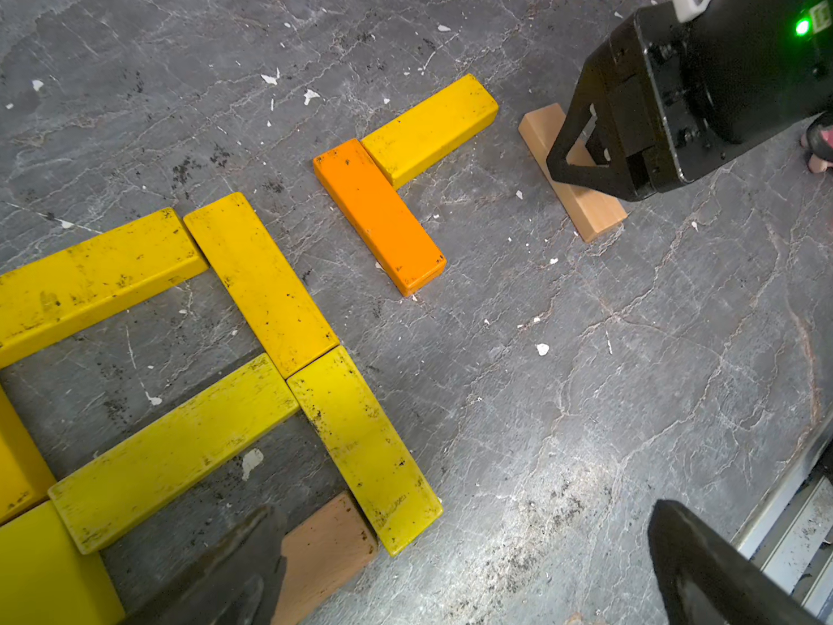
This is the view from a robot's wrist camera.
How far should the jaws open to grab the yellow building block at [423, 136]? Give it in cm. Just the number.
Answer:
3.3
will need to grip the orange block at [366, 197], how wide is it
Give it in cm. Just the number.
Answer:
3.0
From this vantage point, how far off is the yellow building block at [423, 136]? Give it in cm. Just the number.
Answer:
22.8
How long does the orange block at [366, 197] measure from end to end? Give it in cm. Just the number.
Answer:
8.8
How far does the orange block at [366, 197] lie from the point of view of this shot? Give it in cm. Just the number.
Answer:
21.0
